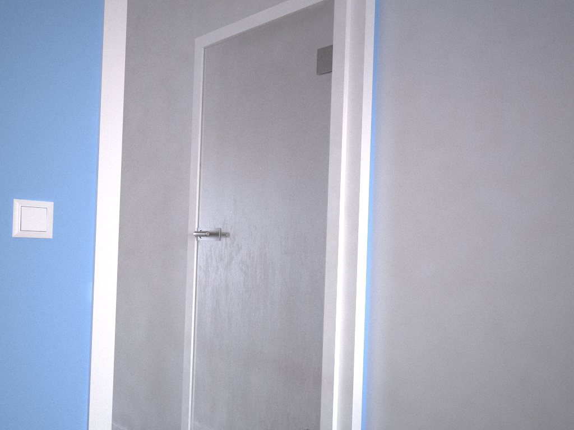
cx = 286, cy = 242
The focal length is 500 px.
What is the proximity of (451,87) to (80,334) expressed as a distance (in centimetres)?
138

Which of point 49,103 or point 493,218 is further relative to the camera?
point 493,218

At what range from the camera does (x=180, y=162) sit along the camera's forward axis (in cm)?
289

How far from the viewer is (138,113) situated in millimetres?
3285

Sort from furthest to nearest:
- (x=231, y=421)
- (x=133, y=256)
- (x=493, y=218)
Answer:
(x=133, y=256) > (x=231, y=421) > (x=493, y=218)

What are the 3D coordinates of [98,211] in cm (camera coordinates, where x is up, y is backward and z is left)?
(7, -115, 44)

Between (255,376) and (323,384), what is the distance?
0.38m

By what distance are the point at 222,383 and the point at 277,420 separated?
0.36m

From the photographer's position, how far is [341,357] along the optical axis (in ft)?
6.12

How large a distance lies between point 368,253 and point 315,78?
0.72 meters

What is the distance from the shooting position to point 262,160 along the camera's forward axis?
2157 mm

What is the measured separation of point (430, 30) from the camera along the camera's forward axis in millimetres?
1742

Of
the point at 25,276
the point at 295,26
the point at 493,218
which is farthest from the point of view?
the point at 295,26

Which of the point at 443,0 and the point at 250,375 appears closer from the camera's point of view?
the point at 443,0

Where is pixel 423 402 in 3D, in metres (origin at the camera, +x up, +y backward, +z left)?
(-0.55, -1.72, -0.47)

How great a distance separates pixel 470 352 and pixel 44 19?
4.90 feet

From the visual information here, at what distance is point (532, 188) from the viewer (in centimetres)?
148

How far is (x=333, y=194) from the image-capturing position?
188cm

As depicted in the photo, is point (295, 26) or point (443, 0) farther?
point (295, 26)

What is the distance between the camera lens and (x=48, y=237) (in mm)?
1080

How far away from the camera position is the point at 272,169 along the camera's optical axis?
2116 mm

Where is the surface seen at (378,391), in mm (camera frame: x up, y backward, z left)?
(-556, -1851, -342)

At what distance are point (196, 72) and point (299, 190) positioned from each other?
0.93 meters
